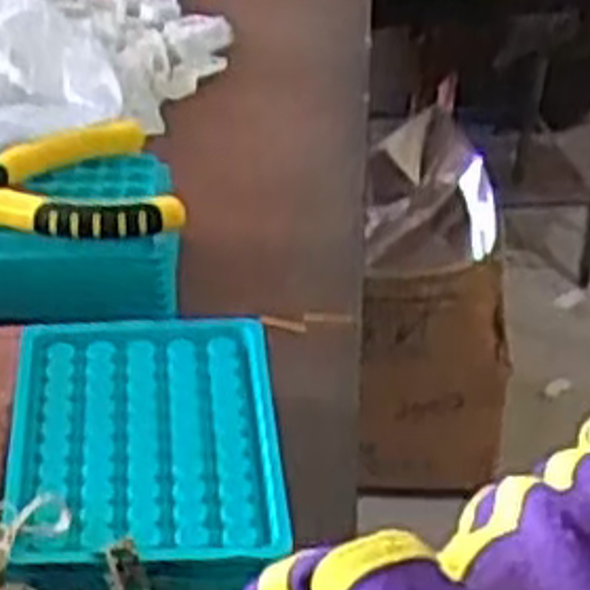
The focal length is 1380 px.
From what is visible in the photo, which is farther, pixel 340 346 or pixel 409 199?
pixel 409 199

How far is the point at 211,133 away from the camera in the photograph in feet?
2.617

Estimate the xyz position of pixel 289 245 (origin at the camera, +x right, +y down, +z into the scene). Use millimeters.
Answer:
(-3, -24, 682)

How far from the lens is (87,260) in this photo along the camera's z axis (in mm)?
583

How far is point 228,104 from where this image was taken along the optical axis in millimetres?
830

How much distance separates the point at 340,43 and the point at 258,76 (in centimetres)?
6.0

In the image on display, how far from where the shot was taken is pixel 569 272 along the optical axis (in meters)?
2.172

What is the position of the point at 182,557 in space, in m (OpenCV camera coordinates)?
(-0.037, 0.085, 0.446)

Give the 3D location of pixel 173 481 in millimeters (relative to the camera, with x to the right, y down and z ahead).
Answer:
(-42, 65, 476)

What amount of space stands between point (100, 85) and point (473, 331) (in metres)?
0.821

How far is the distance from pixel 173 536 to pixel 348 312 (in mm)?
193

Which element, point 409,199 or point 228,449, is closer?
point 228,449

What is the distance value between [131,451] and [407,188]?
1267 mm

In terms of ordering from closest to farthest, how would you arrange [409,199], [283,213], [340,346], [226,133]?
[340,346] → [283,213] → [226,133] → [409,199]

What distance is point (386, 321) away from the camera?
4.793 ft

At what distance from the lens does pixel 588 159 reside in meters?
2.579

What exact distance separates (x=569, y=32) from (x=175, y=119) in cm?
123.2

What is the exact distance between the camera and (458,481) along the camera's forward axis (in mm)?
1534

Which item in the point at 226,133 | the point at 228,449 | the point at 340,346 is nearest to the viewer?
the point at 228,449

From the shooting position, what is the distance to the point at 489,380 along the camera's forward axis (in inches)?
58.59

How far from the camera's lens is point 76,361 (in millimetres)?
532

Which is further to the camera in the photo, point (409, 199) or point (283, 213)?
point (409, 199)

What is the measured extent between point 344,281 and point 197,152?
15.3cm
